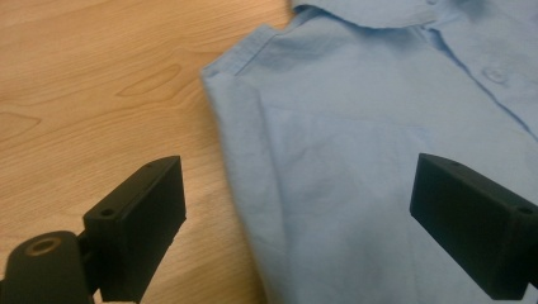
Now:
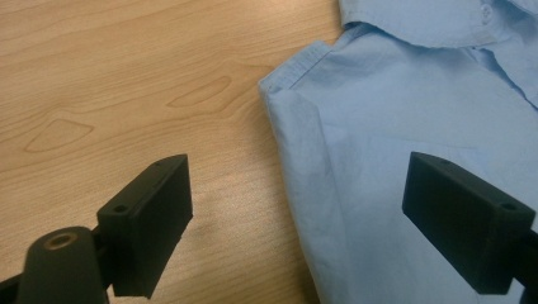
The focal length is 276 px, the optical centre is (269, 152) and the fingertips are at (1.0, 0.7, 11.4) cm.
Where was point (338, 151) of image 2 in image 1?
[281, 132]
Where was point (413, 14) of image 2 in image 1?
out of view
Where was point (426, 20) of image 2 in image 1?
[374, 2]
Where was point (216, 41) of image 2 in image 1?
[166, 29]
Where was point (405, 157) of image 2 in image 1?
[351, 136]
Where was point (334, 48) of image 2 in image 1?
[281, 32]
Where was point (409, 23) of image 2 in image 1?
[357, 5]
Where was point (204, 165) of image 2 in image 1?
[154, 152]
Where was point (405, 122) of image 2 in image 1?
[352, 102]
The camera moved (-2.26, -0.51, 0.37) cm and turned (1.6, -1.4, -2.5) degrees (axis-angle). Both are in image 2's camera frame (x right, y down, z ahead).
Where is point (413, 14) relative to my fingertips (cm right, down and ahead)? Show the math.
In image 1: out of view, so can't triangulate
Depth ≈ 16.5 cm
Right of the camera = (x - centre x) · depth / focal length = (413 - 269) · 16.5 / 276 = 8.6 cm
Down from the camera = (y - centre y) · depth / focal length = (14 - 152) · 16.5 / 276 = -8.2 cm
From the fingertips = (right, down, depth) - fingertips = (8.6, -8.2, 16.5) - (1.0, 0.7, 11.4) = (7.6, -8.9, 5.1) cm
Between the fingers? no
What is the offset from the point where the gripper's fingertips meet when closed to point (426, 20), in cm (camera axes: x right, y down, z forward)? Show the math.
In image 1: (374, 2)
Lens distortion: small
Without the rotation = (374, 2) rotated by (-1.6, 1.4, 2.5) degrees = (386, 15)
Parallax in x = 386 - 426 = -40 px
Pixels from centre = 386 - 269 = 117 px
Depth = (focal length · move right - pixels from centre · move ahead) / parallax = (276 · (-2.26) - 117 · 0.37) / (-40) = (-623.76 - 43.29) / (-40) = -667.05 / (-40) = 16.7 cm
Right of the camera = (x - centre x) · depth / focal length = (426 - 269) · 16.7 / 276 = 9.5 cm
Down from the camera = (y - centre y) · depth / focal length = (20 - 152) · 16.7 / 276 = -8.0 cm
From the fingertips = (right, down, depth) - fingertips = (9.5, -8.0, 16.7) - (1.0, 0.7, 11.4) = (8.5, -8.7, 5.3) cm
Between the fingers? no
